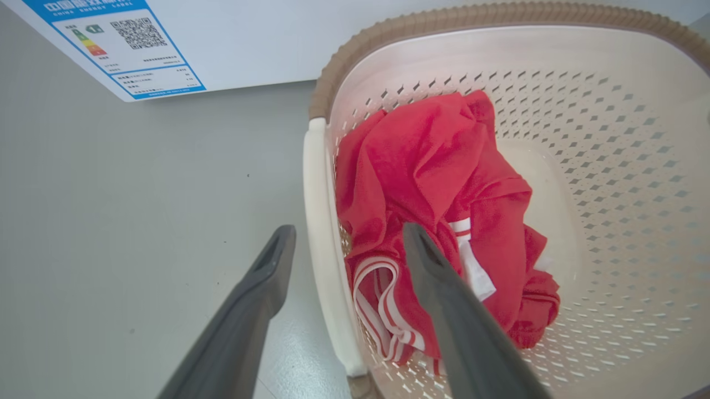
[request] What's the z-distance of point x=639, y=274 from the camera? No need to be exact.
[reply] Somewhere near 227 mm.
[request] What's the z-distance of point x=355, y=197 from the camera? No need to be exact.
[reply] Somewhere near 177 mm.
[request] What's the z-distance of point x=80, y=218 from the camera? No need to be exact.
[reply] Somewhere near 250 mm.
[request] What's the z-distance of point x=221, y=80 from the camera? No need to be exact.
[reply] Somewhere near 252 mm.
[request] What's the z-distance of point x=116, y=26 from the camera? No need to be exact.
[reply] Somewhere near 176 mm.
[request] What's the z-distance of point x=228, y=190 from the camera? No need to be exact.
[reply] Somewhere near 266 mm.
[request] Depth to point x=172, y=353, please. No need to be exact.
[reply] It's roughly 234 mm from the lens.
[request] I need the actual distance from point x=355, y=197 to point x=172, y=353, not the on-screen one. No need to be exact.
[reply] Approximately 222 mm.
